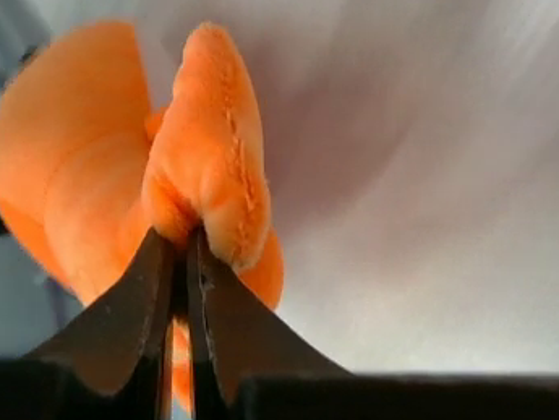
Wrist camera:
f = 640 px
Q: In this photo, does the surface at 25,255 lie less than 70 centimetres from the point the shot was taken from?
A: yes
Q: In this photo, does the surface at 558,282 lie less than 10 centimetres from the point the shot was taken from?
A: no
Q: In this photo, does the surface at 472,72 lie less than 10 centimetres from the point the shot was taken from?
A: no
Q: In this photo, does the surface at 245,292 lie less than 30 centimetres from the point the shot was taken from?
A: yes
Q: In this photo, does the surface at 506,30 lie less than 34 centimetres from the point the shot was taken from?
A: yes
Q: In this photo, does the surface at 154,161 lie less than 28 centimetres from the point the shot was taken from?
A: yes
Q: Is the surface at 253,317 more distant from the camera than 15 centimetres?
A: no
